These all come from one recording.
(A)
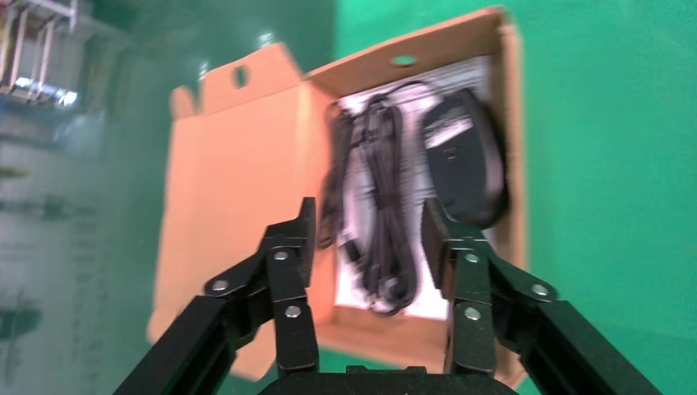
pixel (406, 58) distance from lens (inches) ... 11
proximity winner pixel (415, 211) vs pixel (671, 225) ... pixel (671, 225)
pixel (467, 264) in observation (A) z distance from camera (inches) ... 4
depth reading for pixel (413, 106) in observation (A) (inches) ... 11
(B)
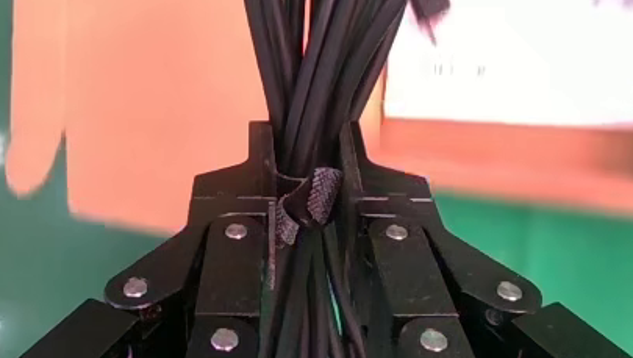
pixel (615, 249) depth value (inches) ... 11
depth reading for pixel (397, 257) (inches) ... 5
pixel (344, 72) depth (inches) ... 6
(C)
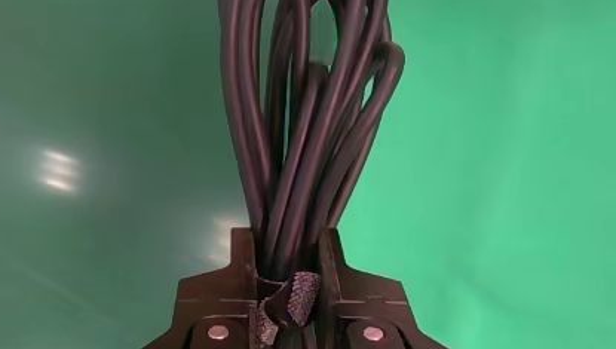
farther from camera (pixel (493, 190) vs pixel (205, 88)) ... pixel (205, 88)
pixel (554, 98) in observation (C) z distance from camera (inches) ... 14
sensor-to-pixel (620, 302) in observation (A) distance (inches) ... 8
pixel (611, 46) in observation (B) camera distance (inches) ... 10
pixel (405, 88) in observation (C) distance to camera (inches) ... 15
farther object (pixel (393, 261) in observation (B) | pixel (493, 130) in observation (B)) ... pixel (493, 130) in observation (B)
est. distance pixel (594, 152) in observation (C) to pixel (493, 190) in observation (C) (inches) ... 2
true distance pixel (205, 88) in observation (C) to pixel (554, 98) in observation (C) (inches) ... 9
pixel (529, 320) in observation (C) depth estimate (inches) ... 14
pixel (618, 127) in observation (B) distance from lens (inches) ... 10
